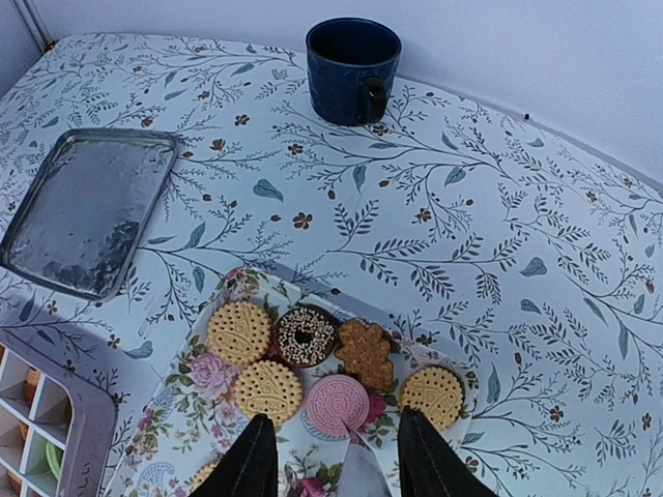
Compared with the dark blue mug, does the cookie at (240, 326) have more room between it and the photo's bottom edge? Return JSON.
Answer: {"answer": "no"}
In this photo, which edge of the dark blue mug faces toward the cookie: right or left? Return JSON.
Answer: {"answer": "left"}
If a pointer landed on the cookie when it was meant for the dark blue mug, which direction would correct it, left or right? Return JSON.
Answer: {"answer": "right"}
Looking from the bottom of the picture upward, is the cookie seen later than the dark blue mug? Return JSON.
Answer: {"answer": "no"}
